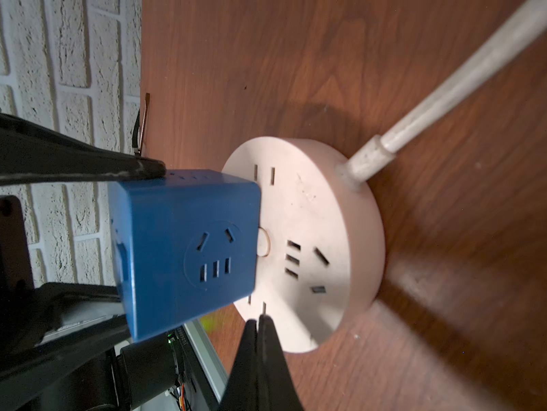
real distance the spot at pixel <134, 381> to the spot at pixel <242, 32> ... 20.4 centimetres
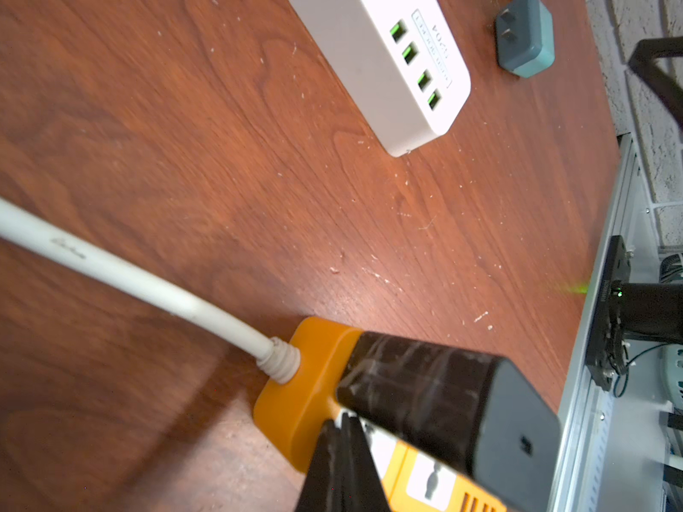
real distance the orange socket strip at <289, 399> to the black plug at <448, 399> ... 5.5 centimetres
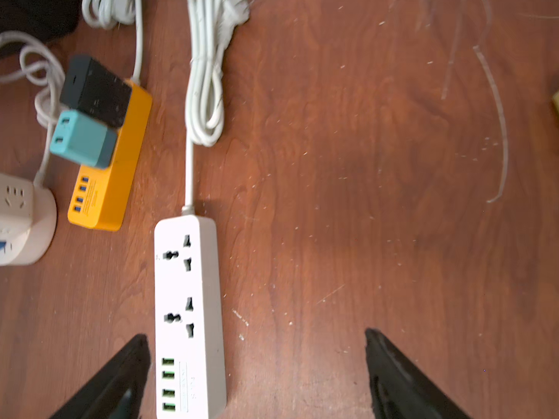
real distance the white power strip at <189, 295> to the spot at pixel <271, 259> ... 7.5 centimetres
